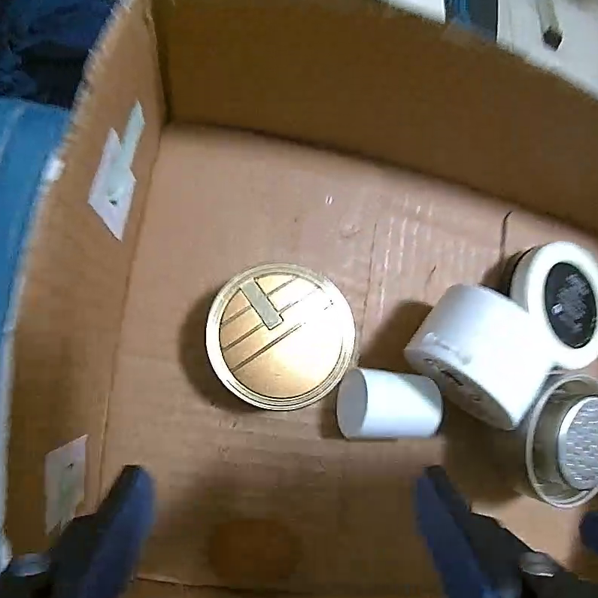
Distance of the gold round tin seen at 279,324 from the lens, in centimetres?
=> 19.7 centimetres.
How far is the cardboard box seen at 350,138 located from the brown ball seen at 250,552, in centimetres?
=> 21.9 centimetres.
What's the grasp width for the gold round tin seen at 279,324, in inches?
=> 2.6 inches.
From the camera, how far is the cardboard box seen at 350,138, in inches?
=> 8.6 inches.
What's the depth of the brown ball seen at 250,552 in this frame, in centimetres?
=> 22.0 centimetres.
